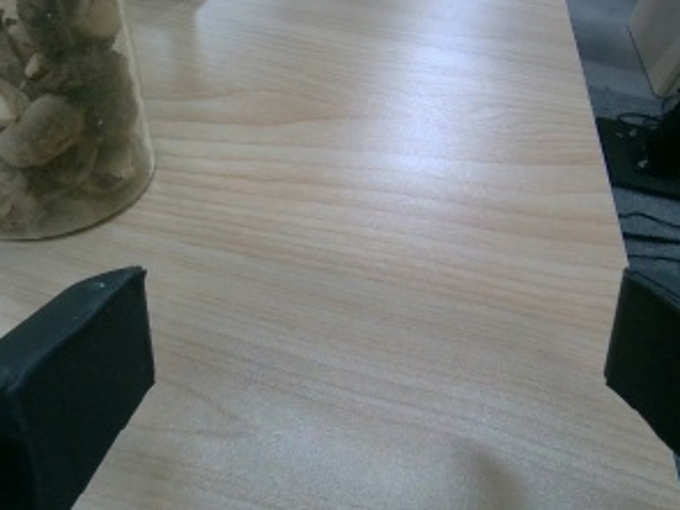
In camera coordinates, the spot at pixel [260, 263] has a depth of 14.7 cm.
Comparing the spot at pixel [462, 373] with the spot at pixel [584, 136], the object at greater depth is the spot at pixel [584, 136].
The camera sees the spot at pixel [233, 72] at a depth of 21.0 cm.
The spot at pixel [527, 430] lies at roughly 12.3 cm from the camera.
The range from the camera to the spot at pixel [315, 26] is 24.4 cm.
The depth of the spot at pixel [345, 65] is 22.4 cm.
The spot at pixel [315, 26] and the spot at pixel [345, 65] are 3.6 cm apart.
